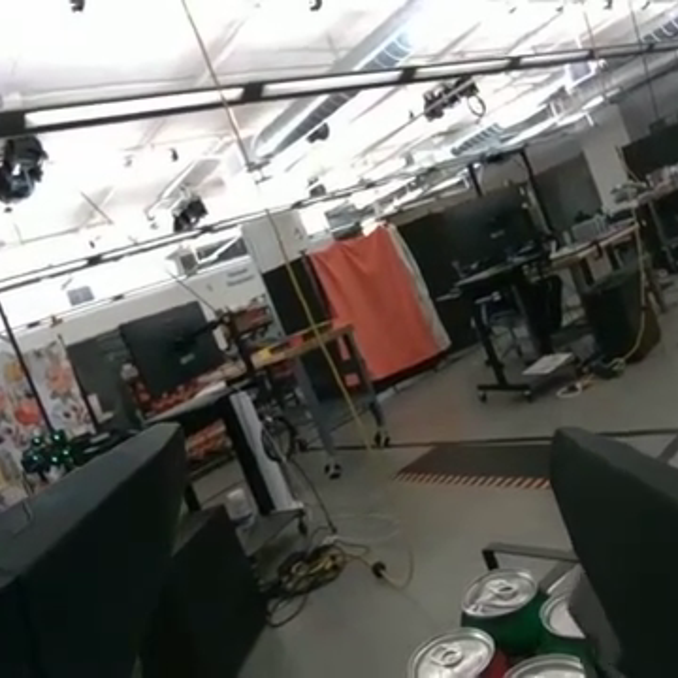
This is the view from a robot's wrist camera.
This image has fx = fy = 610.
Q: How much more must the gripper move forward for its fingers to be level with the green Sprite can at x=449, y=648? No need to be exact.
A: ~19 cm
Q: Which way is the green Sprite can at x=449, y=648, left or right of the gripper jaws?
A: Right
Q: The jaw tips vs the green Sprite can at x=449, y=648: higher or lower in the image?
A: Higher
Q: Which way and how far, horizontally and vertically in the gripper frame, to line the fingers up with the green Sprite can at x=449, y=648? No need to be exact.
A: Right: 7 cm, then down: 25 cm
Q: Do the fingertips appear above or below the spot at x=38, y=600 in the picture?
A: Above
